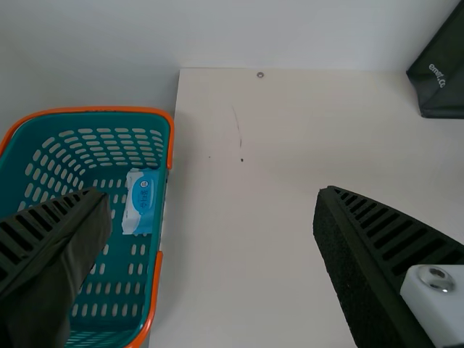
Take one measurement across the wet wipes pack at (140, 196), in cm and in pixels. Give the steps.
Physical span ~ 13.1 cm
Opposite edges: (136, 233), (143, 170)
Span in the image = sqrt((143 - 136)**2 + (233 - 170)**2) = 63 px
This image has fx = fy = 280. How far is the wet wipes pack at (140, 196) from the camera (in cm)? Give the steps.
Depth = focal length * physical span / span in the image = 280 * 13.1 / 63 = 58.2 cm
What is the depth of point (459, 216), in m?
0.45
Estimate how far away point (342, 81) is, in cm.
58.5
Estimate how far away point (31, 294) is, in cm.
6.6
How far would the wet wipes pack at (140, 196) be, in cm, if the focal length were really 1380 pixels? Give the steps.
Depth = focal length * physical span / span in the image = 1380 * 13.1 / 63 = 287.0 cm
